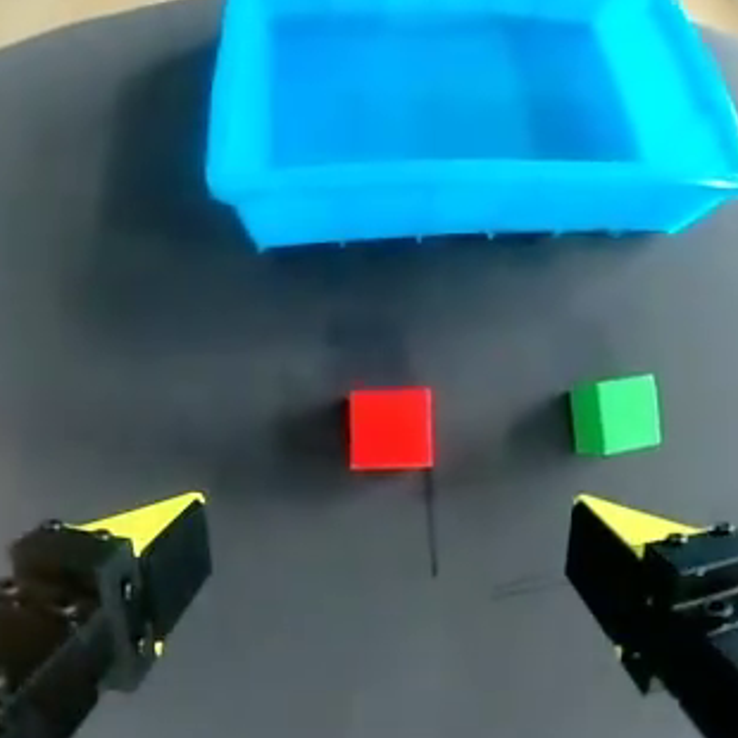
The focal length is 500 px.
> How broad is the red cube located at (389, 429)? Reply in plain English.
Just about 3.2 cm.
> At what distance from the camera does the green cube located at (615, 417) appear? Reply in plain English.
About 18.5 cm.
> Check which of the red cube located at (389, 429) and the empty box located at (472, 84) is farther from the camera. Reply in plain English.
Looks like the empty box.
